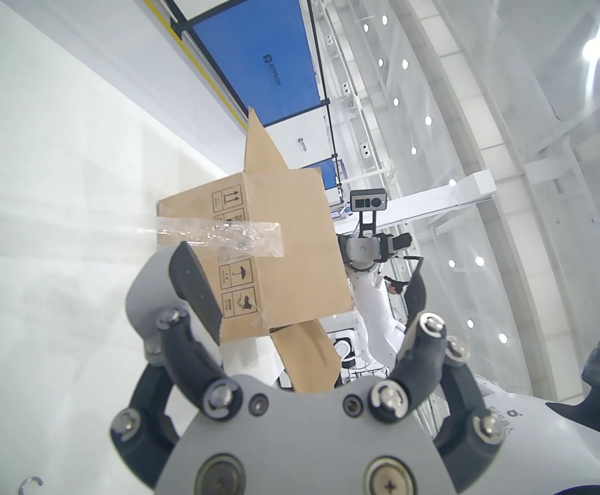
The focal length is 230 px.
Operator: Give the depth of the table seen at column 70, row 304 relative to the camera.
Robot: Maybe 21 cm.
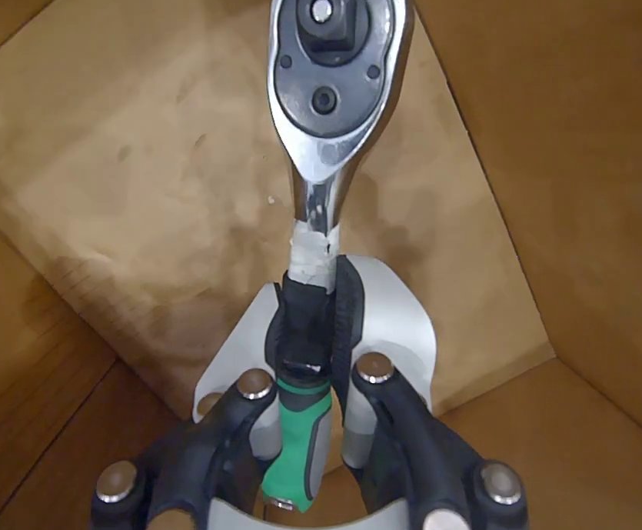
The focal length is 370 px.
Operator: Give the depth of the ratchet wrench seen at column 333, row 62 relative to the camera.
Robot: Maybe 9 cm.
